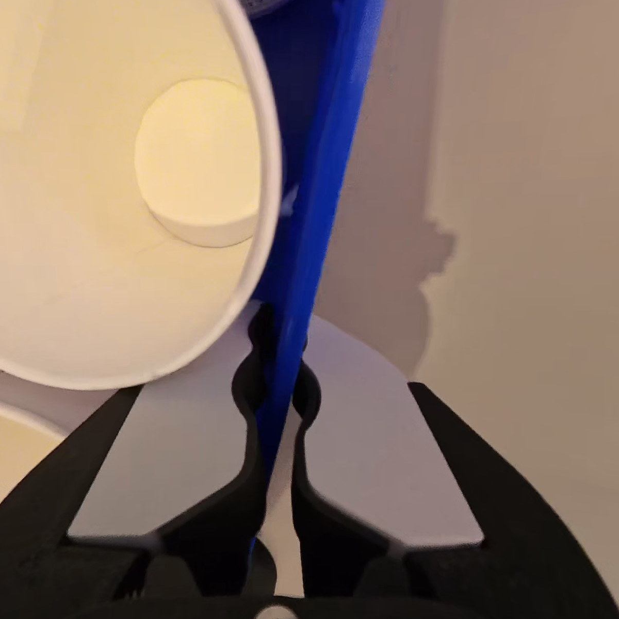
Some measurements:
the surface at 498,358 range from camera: 7.6 in
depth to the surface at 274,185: 3.0 in
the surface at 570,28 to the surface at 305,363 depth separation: 2.2 in
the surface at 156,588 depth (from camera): 2.0 in
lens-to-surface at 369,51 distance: 3.1 in
